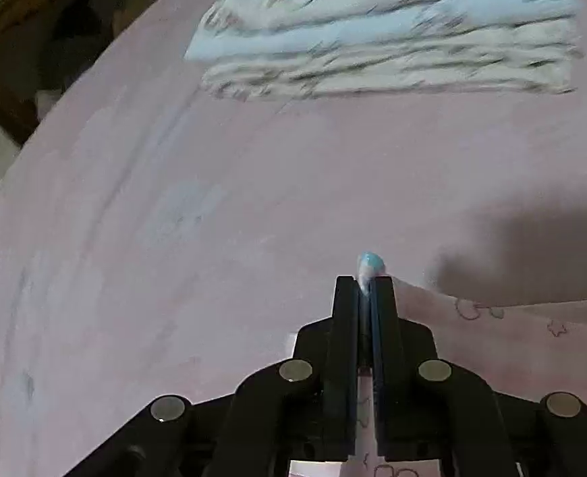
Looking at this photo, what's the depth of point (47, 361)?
11.6 inches
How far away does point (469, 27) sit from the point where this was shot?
9.5 inches
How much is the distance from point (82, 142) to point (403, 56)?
15.4 inches
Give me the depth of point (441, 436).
2.8 inches
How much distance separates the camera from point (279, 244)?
10.4 inches
